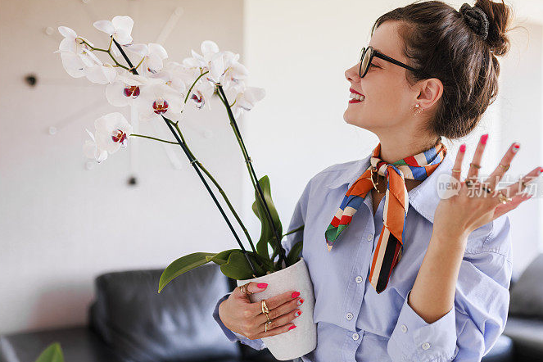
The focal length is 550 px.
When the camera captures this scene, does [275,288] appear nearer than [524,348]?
Yes

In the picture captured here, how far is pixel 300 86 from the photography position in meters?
3.79

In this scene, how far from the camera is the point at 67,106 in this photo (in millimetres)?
3117

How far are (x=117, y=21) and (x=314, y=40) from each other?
9.88ft

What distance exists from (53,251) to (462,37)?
8.60 feet

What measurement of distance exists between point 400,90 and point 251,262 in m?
0.49

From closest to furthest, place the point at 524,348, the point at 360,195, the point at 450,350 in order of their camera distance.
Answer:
1. the point at 450,350
2. the point at 360,195
3. the point at 524,348

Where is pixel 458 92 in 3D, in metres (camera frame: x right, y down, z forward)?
(0.40, -0.19, 1.18)

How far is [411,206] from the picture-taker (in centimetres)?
114

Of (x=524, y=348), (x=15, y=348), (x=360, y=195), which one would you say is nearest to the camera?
(x=360, y=195)

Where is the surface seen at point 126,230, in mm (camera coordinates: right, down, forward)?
(-862, 295, 3295)

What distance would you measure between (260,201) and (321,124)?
2738 mm

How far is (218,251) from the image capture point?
3.50 meters

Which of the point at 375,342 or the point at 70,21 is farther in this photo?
the point at 70,21

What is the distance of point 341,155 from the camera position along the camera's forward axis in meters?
3.98

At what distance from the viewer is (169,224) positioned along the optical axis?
3.41 metres

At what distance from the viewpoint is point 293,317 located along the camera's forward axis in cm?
114

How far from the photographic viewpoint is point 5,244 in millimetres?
2975

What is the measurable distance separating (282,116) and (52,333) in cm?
193

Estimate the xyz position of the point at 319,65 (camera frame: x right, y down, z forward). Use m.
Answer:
(0.34, -0.82, 3.86)

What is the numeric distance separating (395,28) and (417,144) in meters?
0.26

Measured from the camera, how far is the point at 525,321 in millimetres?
3649

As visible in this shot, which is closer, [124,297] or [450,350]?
[450,350]
